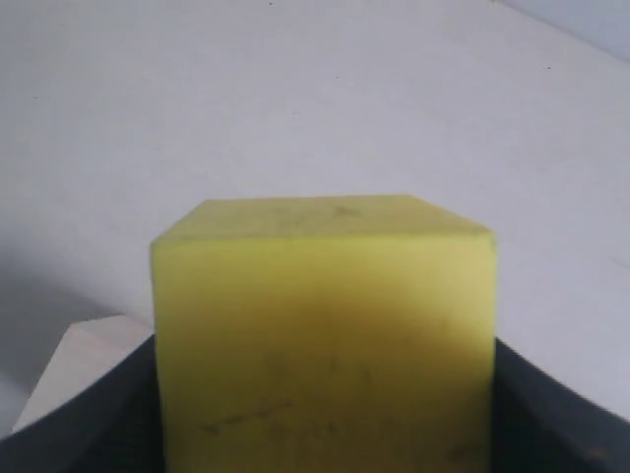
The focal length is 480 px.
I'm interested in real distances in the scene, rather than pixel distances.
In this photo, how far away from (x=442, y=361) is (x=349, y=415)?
0.018m

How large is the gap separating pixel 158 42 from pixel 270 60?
7.9cm

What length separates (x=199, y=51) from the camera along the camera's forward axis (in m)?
0.347

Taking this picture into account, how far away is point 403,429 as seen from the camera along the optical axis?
0.233ft

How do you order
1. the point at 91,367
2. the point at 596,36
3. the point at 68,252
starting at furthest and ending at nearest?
the point at 596,36 > the point at 68,252 > the point at 91,367

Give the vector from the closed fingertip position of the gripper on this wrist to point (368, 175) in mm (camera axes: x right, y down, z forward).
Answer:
(37, -63, 222)

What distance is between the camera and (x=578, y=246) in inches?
13.43

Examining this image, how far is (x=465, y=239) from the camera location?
8.0 cm

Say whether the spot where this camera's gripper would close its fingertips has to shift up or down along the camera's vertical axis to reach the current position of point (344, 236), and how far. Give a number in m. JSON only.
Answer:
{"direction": "up", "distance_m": 0.031}

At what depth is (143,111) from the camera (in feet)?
1.119

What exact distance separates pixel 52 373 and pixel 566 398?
9.68 inches

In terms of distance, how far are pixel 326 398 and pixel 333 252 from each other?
0.080ft

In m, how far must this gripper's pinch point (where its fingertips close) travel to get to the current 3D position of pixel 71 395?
0.185

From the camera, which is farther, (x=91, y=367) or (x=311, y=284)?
(x=91, y=367)

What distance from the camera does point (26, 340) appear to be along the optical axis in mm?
324

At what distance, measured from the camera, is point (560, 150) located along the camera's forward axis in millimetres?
349

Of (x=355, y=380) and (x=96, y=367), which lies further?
(x=96, y=367)

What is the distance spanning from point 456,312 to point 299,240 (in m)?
0.029

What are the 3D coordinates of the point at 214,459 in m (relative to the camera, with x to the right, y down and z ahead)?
(-0.013, 0.032, 0.064)

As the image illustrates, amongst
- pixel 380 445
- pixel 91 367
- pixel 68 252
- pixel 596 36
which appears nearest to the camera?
pixel 380 445

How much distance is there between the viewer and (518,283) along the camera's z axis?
0.337 metres

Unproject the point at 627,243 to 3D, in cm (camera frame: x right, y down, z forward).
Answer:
(22.0, 1.9, 34.3)

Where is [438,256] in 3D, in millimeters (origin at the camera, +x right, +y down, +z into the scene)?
(21, 6, 80)

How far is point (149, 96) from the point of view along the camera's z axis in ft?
1.123

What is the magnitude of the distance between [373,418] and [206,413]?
28mm

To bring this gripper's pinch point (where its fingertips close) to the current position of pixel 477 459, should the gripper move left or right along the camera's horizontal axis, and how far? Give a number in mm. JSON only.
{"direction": "right", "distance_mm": 27}

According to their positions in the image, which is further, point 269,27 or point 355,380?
point 269,27
